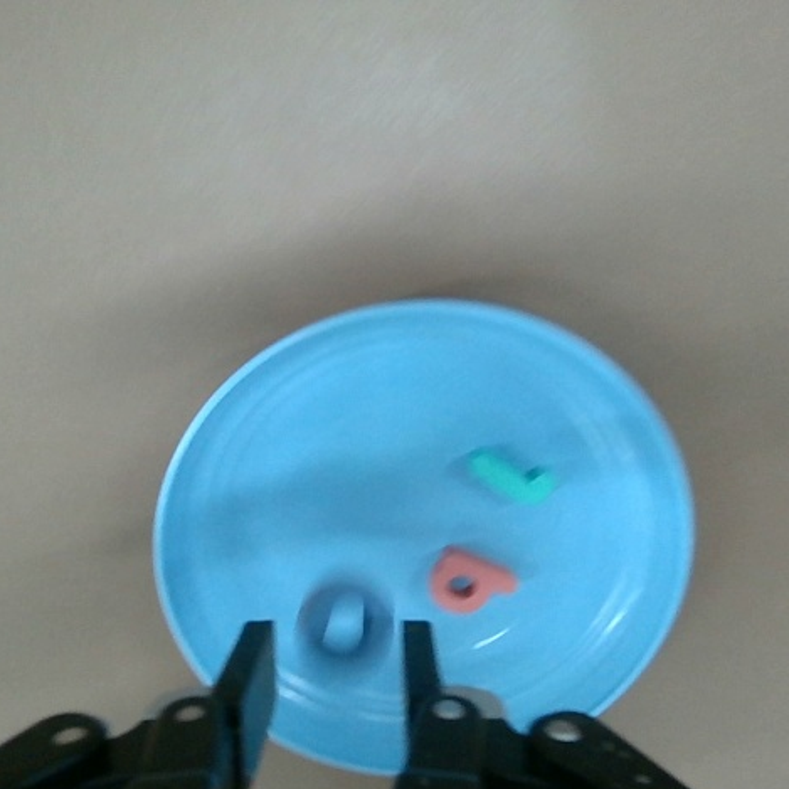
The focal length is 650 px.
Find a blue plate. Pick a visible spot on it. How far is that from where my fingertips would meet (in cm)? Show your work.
Where the fingertips would meet: at (336, 657), depth ≈ 16.4 cm
Blue plate: at (325, 478), depth ≈ 24.8 cm
Ahead = object depth - fingertip depth = 24.8 - 16.4 = 8.4 cm
Right of the fingertips ≈ -0.9 cm
Down from the fingertips ≈ -3.7 cm
Straight-line distance = √(ahead² + right² + down²) = √(8.4² + (-0.9)² + (-3.7)²) = 9.2 cm
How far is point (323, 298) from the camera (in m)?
0.234
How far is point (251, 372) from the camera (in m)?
0.215
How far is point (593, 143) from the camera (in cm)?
22.0
